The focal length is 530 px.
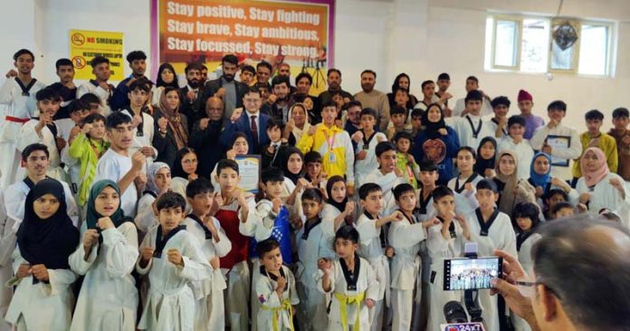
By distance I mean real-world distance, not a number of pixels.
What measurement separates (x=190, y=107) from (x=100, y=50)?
94.5 inches

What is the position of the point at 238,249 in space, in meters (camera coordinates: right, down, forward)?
(-0.58, 0.64, 4.01)

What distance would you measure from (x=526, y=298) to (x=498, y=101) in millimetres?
4781

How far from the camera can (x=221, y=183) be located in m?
4.00

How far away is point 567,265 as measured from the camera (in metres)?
1.02

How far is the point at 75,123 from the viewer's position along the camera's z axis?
4914 mm

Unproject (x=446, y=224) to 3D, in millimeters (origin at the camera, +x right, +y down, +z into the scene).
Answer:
(1021, 456, 4102)

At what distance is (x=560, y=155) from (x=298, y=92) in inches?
121

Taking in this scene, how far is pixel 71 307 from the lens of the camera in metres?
3.37

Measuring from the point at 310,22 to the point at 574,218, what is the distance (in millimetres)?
7312

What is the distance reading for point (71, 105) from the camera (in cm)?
499

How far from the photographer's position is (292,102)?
20.1ft

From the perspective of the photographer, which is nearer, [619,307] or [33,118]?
[619,307]

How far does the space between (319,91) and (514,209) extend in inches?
162

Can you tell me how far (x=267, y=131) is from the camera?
4930 mm

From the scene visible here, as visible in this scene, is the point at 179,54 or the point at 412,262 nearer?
the point at 412,262

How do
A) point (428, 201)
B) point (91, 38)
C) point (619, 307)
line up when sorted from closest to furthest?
1. point (619, 307)
2. point (428, 201)
3. point (91, 38)

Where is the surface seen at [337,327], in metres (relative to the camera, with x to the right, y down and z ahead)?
(0.16, 1.19, 3.89)

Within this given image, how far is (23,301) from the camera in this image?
3.24 metres

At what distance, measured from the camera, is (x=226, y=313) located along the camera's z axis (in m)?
4.07

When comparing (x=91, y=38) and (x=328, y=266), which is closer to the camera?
(x=328, y=266)

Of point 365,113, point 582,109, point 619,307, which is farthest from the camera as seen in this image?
point 582,109

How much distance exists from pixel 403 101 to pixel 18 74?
4450 mm
